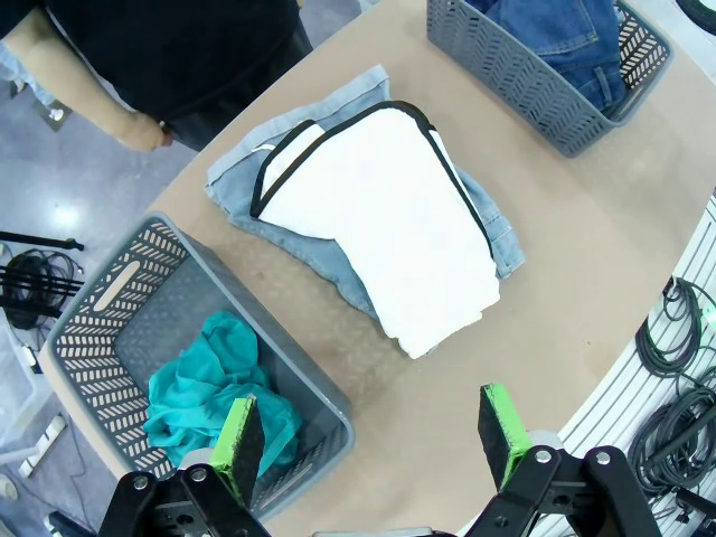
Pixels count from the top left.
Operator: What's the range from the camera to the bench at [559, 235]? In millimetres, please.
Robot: Looks like 471 millimetres.
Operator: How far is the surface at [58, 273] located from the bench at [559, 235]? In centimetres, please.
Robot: The distance is about 183.7 centimetres.
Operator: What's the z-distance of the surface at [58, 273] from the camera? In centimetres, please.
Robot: It's roughly 143.4 centimetres from the lens.
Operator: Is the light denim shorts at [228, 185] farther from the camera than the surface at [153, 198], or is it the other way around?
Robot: I think the surface at [153, 198].
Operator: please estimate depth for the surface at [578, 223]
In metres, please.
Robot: Roughly 0.471 metres.
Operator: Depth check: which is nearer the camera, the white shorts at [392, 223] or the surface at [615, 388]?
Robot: It's the white shorts at [392, 223].
